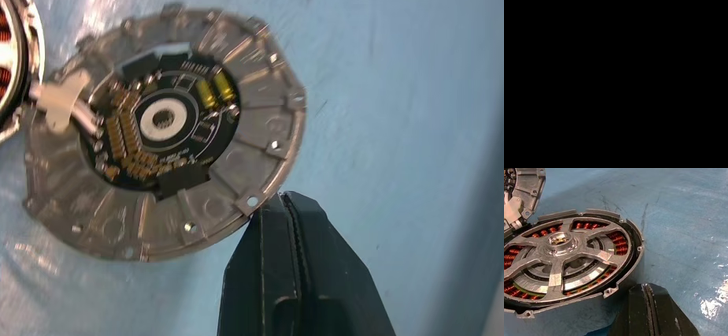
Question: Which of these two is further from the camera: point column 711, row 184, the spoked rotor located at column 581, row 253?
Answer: point column 711, row 184

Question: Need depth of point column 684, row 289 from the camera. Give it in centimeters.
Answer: 12.7

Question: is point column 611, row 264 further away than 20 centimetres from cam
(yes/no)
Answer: No

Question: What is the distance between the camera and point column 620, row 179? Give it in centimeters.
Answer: 28.8

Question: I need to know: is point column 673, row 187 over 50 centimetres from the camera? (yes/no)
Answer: No

